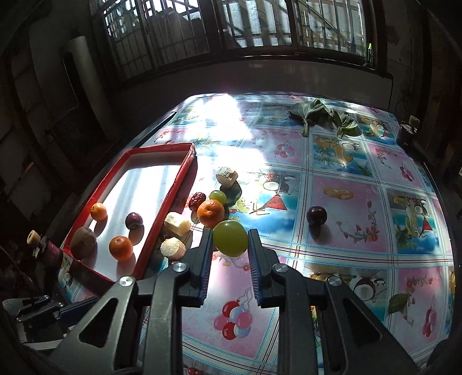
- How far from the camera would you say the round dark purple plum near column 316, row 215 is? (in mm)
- About 201 millimeters.
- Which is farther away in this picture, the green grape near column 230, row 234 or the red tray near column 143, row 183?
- I'd go with the red tray.
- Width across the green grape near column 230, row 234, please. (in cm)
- I'd estimate 2.6 centimeters.
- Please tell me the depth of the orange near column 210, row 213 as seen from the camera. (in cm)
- Depth: 22.2 centimeters.
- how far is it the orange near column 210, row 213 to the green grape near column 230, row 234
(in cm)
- roughly 10.9 centimeters
